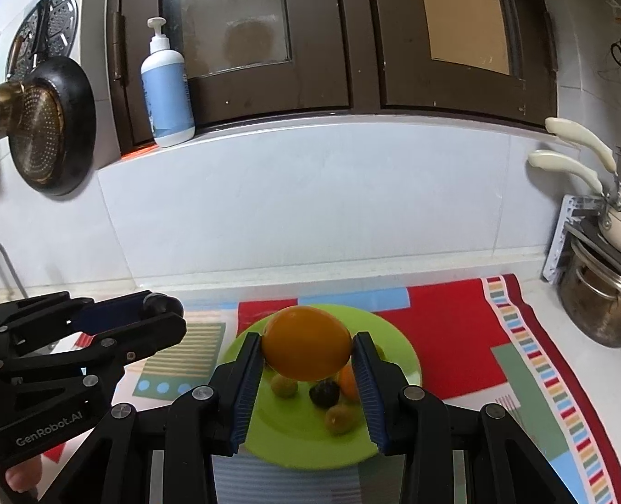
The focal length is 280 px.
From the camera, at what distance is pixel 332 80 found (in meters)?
0.331

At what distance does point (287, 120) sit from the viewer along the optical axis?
0.337m

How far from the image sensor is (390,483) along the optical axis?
17.5 cm

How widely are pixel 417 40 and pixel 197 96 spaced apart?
0.321m

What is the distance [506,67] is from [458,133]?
0.208 meters

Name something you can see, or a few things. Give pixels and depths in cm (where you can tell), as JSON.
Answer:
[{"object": "steel pot", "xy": [597, 311]}, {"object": "bright mat", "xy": [450, 315], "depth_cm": 34.1}, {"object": "soap bottle", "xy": [166, 91], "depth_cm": 27.6}, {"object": "green plate", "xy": [400, 347], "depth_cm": 29.4}]

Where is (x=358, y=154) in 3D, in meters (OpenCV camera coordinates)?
(0.057, -0.116, 0.318)

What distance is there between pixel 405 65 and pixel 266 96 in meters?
0.198

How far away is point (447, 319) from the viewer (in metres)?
0.338

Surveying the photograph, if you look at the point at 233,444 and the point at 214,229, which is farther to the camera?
the point at 214,229

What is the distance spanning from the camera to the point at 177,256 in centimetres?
38.2

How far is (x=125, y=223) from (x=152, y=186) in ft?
0.262

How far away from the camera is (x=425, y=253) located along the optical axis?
38.5 cm

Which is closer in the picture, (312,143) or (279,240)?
(312,143)

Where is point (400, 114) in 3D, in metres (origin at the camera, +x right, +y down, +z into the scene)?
(0.125, -0.193, 0.348)

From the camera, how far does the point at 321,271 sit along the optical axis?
0.391m

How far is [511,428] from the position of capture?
51mm

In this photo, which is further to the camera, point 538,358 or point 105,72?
point 105,72
